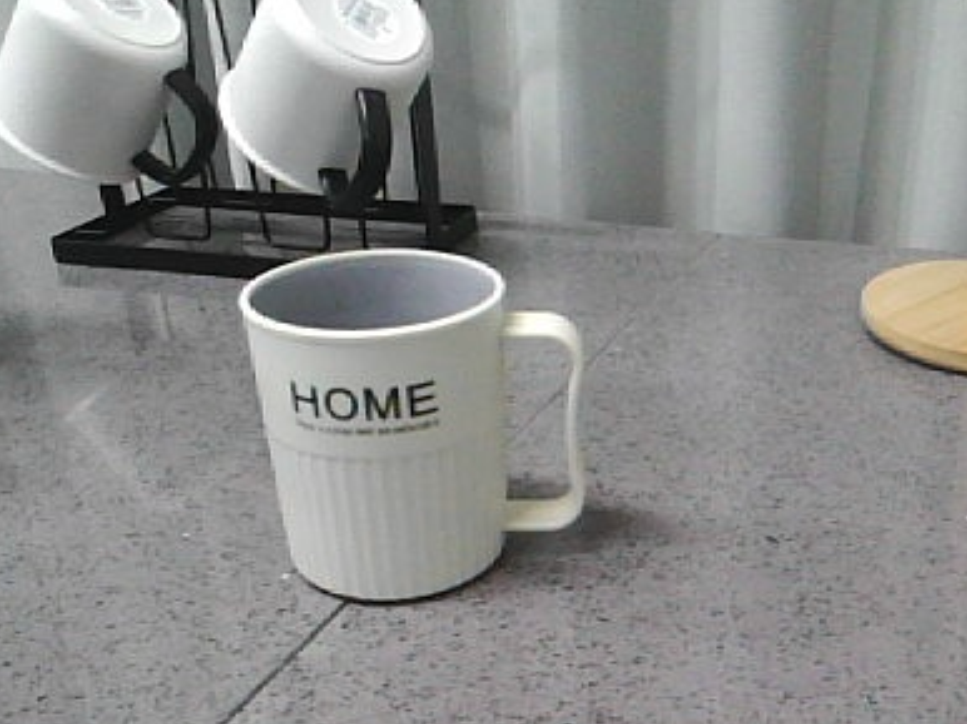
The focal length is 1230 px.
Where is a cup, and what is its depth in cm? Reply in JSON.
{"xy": [372, 344], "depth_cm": 35.5}
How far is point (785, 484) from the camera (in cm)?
47.6
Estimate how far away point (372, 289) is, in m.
0.42
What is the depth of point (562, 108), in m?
0.78
